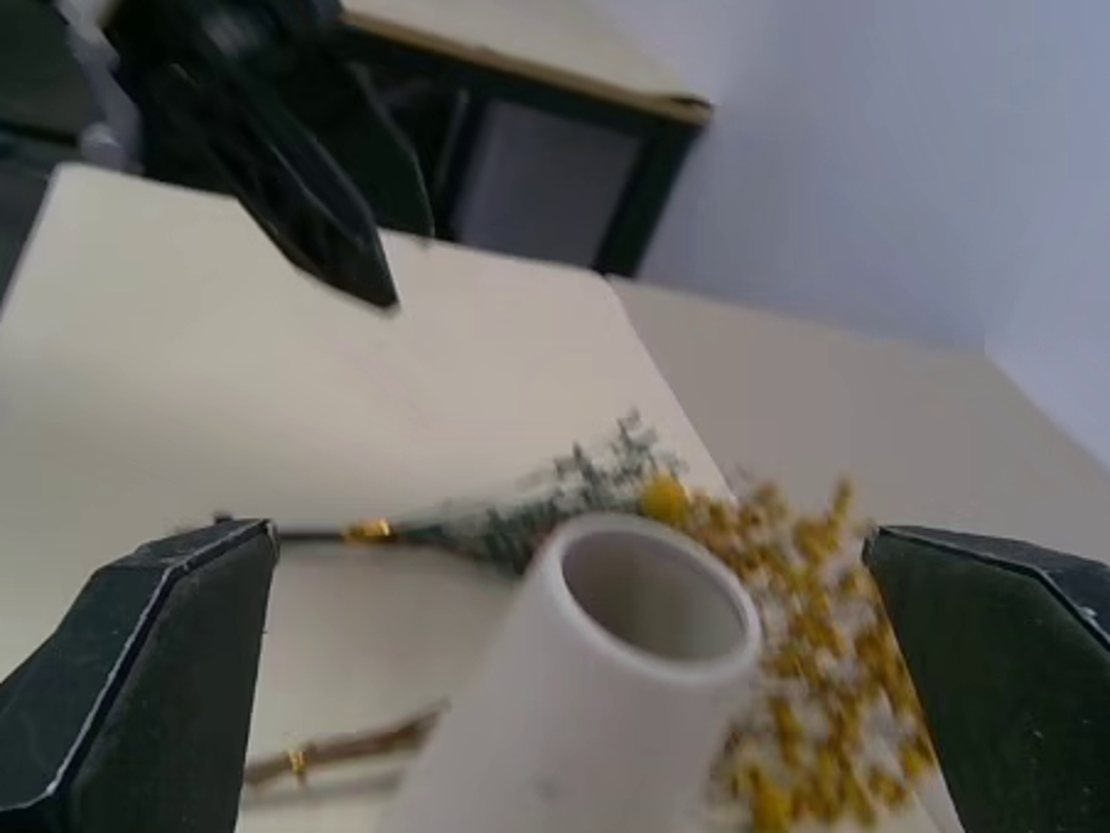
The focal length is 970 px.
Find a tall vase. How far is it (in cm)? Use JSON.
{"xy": [573, 731], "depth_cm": 22.6}
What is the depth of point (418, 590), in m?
0.421
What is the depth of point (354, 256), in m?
0.281
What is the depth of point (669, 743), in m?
0.233
